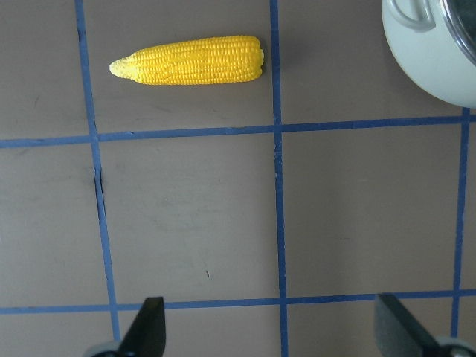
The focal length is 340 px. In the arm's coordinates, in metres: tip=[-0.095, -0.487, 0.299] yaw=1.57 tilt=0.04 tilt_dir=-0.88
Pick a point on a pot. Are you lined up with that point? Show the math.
Pot: at (430, 33)
Where the gripper would land: (255, 194)
Error right in the image ~ 0.164 m
Error up in the image ~ 0.171 m
Image right, in the arm's axes = (cos(yaw), sin(yaw)) = (cos(1.57), sin(1.57)) = (0.001, 1.000)
Image up, in the arm's axes = (-sin(yaw), cos(yaw)) = (-1.000, 0.001)
Move = error right * image right + error up * image up = 0.164 * (0.001, 1.000) + 0.171 * (-1.000, 0.001) = (-0.171, 0.164) m
Target = tip + move = (-0.095, -0.487) + (-0.171, 0.164) = (-0.266, -0.323) m
Distance to move = sqrt((-0.171)**2 + 0.164**2) = 0.237 m
Lined up (within 0.02 m)? 0.237 >= 0.02, so no
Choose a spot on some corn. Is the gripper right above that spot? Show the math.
Corn: at (232, 59)
Where the gripper would land: (255, 194)
Error right in the image ~ -0.026 m
Error up in the image ~ 0.163 m
Image right, in the arm's axes = (cos(yaw), sin(yaw)) = (cos(1.57), sin(1.57)) = (0.001, 1.000)
Image up, in the arm's axes = (-sin(yaw), cos(yaw)) = (-1.000, 0.001)
Move = error right * image right + error up * image up = -0.026 * (0.001, 1.000) + 0.163 * (-1.000, 0.001) = (-0.163, -0.026) m
Target = tip + move = (-0.095, -0.487) + (-0.163, -0.026) = (-0.258, -0.513) m
Distance to move = sqrt((-0.163)**2 + (-0.026)**2) = 0.165 m
Lined up (within 0.02 m)? 0.165 >= 0.02, so no
